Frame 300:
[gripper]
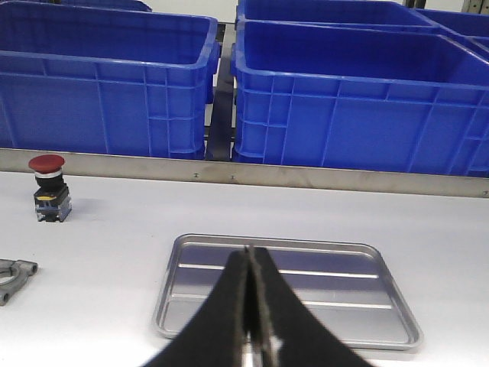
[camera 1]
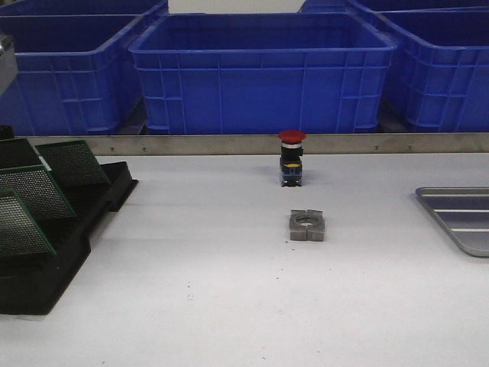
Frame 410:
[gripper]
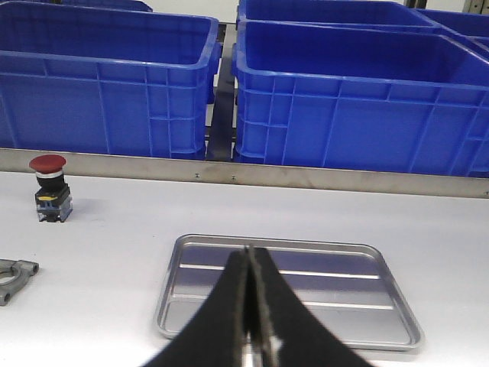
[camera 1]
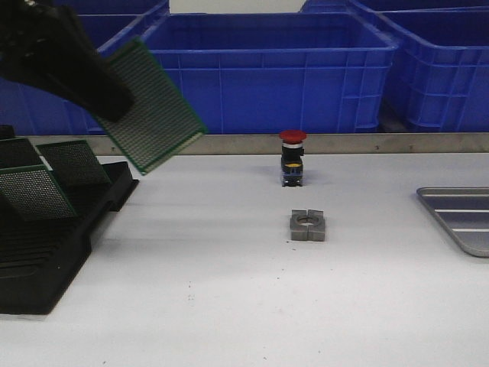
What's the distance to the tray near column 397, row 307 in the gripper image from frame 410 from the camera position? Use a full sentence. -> The range from the camera to the tray near column 397, row 307 in the gripper image from frame 410 is 14.6 in.
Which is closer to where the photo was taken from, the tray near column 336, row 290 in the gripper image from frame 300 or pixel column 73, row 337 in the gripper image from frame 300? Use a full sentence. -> Of the tray near column 336, row 290 in the gripper image from frame 300 and pixel column 73, row 337 in the gripper image from frame 300, the one in front from the camera's view is pixel column 73, row 337 in the gripper image from frame 300.
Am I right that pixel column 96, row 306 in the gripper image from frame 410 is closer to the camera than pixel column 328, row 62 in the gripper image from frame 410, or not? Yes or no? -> Yes.
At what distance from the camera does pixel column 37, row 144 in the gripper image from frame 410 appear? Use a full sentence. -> Measured from the camera, pixel column 37, row 144 in the gripper image from frame 410 is 22.7 in away.
